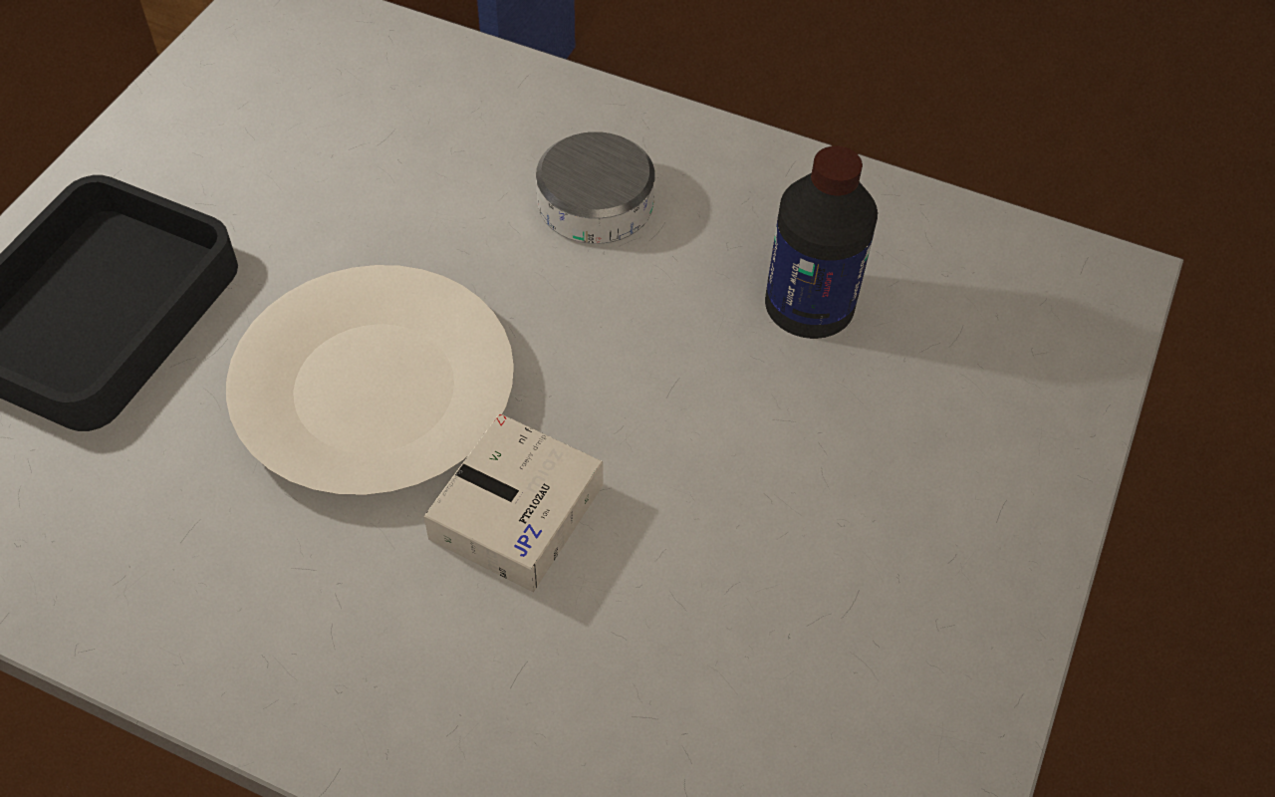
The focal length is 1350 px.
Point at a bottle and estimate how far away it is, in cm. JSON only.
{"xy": [821, 247], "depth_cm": 84.9}
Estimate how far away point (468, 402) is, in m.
0.873
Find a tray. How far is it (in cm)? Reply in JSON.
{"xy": [103, 297], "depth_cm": 92.5}
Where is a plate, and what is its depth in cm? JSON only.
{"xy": [369, 380], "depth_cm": 88.9}
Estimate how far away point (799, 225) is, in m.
0.850
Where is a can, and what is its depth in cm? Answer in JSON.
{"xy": [595, 187], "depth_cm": 95.2}
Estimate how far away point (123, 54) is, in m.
2.453
